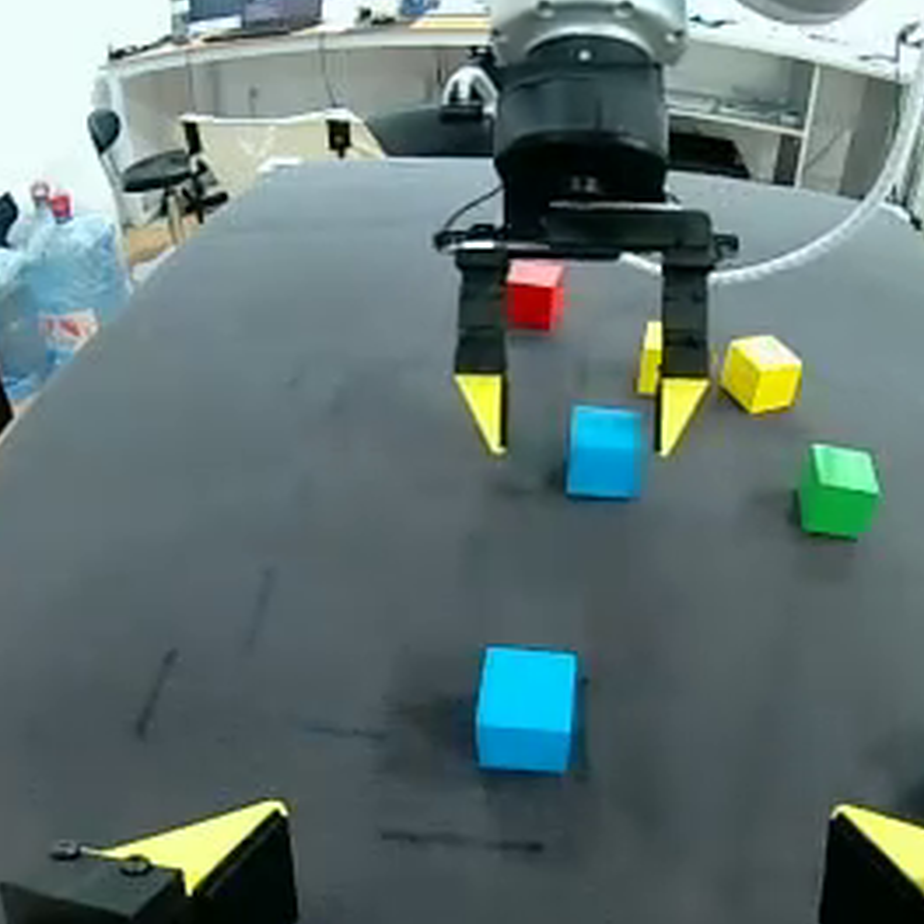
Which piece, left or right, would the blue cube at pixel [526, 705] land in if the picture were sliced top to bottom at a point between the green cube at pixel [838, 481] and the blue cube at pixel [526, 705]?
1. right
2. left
2
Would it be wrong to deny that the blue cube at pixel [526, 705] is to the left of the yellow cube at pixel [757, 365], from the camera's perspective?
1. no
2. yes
2
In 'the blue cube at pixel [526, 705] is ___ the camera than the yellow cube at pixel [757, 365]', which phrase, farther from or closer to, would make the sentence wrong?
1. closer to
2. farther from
2
